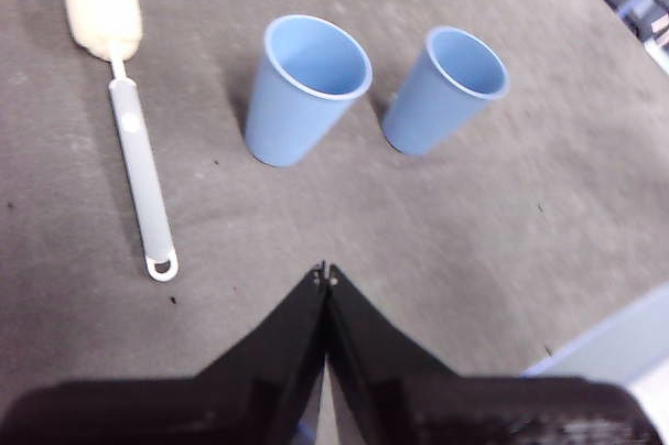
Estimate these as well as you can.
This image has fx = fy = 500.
Q1. How much reach is still needed along the approach axis to get level with the brush @ (127, 109) (centimetres)?
A1. 25.9 centimeters

Q2. Looking at this frame, should the TCP go left to align with the brush @ (127, 109)?
A2. yes

